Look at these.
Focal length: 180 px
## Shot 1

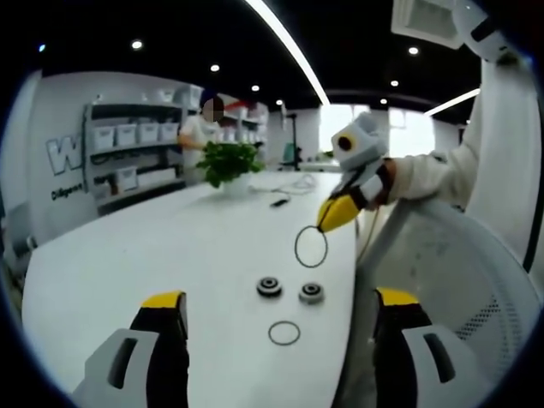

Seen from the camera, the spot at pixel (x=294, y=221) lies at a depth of 0.62 m.
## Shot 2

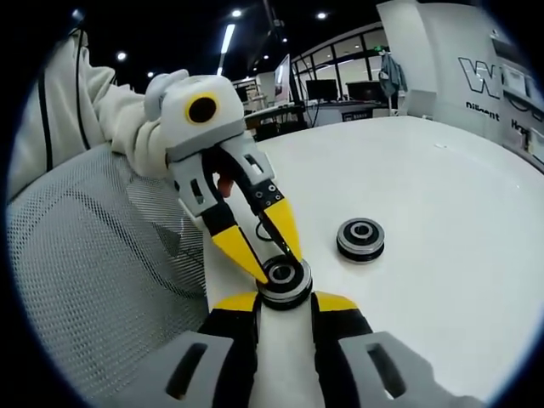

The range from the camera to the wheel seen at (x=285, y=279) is 0.12 m.
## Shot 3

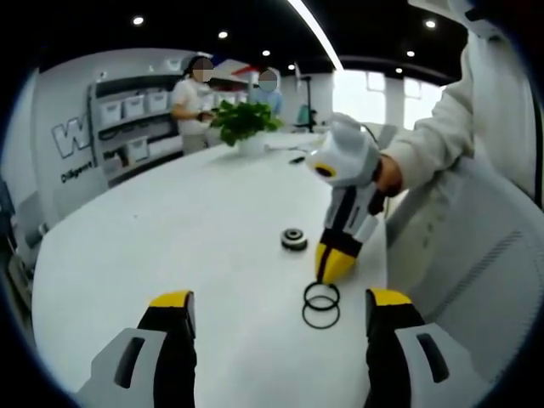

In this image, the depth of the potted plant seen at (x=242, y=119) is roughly 0.76 m.
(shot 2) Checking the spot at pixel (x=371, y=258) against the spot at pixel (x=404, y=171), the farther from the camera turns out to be the spot at pixel (x=404, y=171).
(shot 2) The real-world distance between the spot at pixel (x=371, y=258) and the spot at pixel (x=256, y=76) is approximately 6.00 m.
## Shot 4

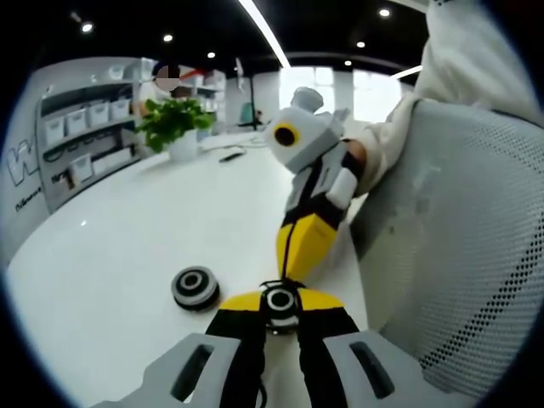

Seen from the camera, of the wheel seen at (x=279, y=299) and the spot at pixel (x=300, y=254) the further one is the spot at pixel (x=300, y=254).
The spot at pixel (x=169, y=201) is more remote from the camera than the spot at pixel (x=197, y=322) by 0.21 m.
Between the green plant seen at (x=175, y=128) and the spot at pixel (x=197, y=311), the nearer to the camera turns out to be the spot at pixel (x=197, y=311).
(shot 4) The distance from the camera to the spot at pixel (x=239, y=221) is 0.25 m.
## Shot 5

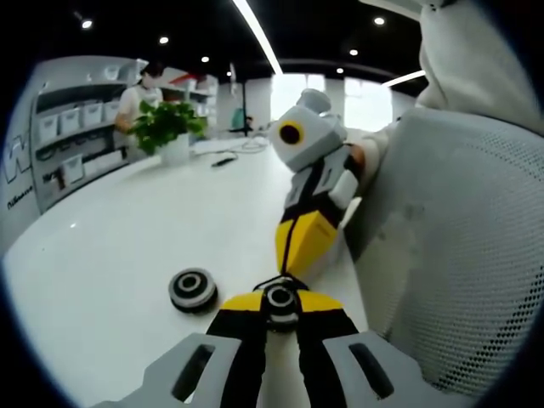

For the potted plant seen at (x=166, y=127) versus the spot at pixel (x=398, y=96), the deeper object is the spot at pixel (x=398, y=96).
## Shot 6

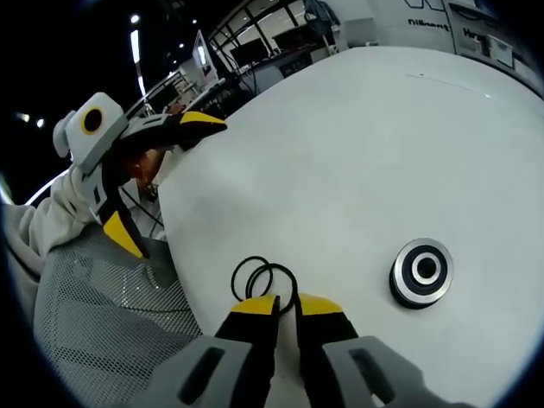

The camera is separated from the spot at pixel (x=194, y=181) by 0.33 m.
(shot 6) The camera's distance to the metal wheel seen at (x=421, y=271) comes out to 0.07 m.
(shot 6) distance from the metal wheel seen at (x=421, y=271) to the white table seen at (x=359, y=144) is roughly 0.16 m
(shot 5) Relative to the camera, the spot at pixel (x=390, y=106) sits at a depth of 4.12 m.
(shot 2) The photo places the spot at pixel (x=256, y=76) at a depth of 4.42 m.
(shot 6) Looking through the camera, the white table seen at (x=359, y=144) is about 0.19 m away.
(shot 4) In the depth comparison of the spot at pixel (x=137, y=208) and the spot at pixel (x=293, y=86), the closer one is the spot at pixel (x=137, y=208).
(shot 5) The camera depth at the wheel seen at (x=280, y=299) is 0.12 m.
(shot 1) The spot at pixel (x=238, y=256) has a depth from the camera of 0.42 m.
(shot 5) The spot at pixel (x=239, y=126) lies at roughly 1.95 m from the camera.
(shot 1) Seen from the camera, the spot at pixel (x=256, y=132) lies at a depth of 4.46 m.
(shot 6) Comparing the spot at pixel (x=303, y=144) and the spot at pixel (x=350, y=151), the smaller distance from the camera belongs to the spot at pixel (x=350, y=151).
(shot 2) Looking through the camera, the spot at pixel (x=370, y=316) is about 0.10 m away.
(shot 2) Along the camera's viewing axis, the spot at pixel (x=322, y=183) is 0.26 m out.
